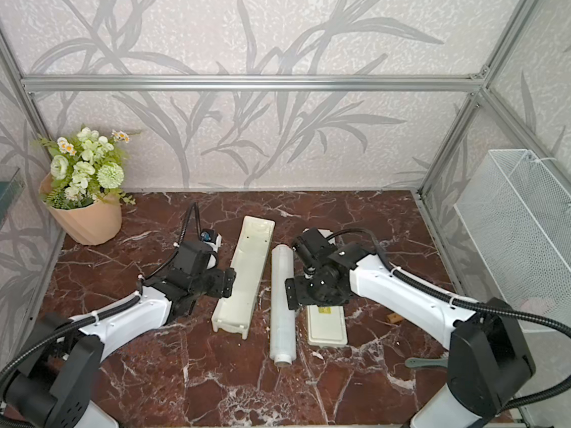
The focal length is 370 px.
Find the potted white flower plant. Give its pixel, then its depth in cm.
(82, 186), 88.5 cm
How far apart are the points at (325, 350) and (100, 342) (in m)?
0.592
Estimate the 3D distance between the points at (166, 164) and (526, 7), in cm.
98.5
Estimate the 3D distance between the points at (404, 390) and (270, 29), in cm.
89.0
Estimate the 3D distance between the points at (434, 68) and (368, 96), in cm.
16.7
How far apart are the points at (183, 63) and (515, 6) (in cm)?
77.4
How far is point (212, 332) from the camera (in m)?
0.921
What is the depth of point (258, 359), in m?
0.879
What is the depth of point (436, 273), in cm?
103.4
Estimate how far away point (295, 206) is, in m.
1.197
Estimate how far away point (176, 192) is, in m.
1.240
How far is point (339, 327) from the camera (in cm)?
90.0
